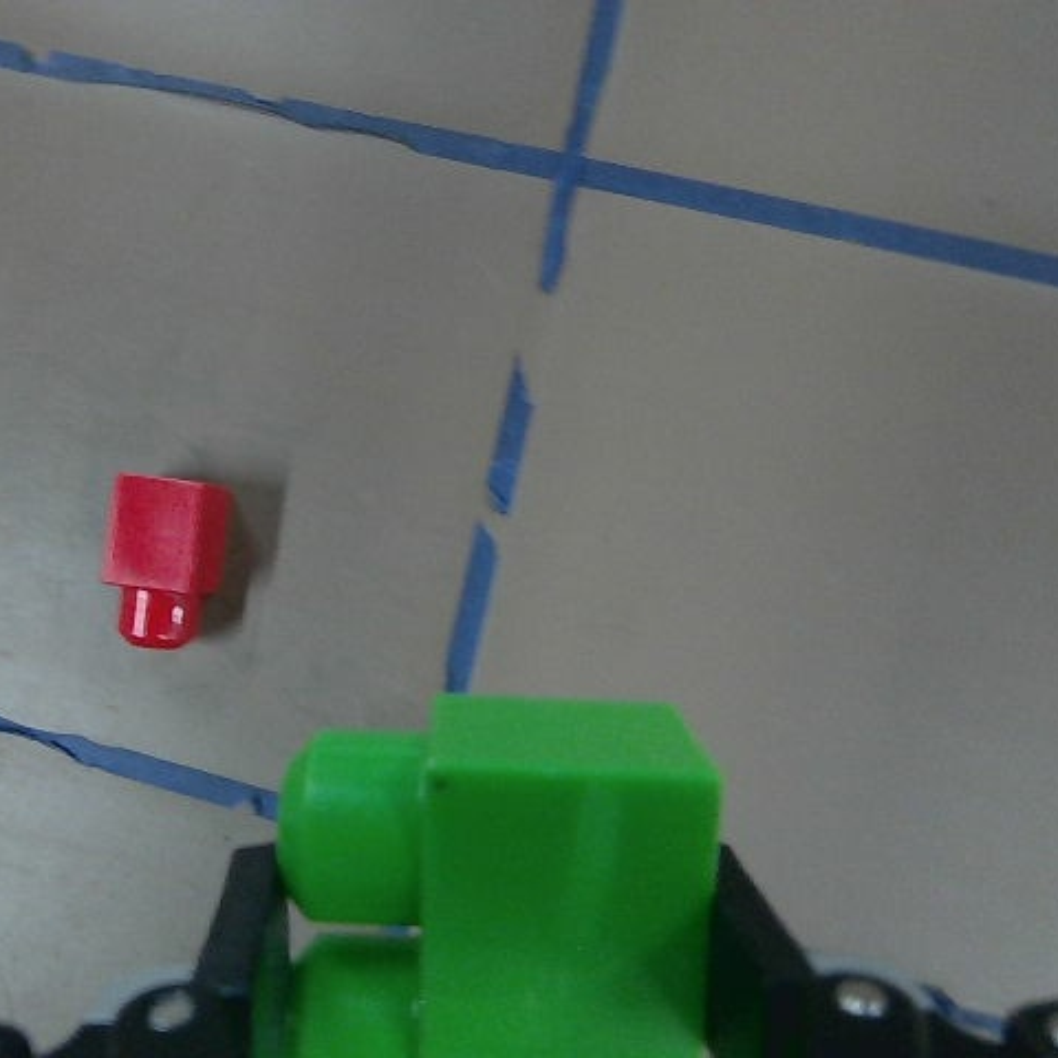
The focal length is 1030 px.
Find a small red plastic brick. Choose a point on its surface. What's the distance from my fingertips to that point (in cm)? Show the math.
Where the fingertips would meet: at (480, 898), depth ≈ 16.0 cm
Small red plastic brick: at (168, 523), depth ≈ 33.4 cm
Ahead = object depth − fingertip depth = 33.4 − 16.0 = 17.4 cm
Right of the fingertips ≈ -8.9 cm
Down from the fingertips ≈ -5.9 cm
Distance = √(ahead² + right² + down²) = √(17.4² + (-8.9)² + (-5.9)²) = 20.4 cm
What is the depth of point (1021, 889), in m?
0.332
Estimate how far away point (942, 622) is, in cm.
33.6
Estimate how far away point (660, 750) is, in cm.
13.4
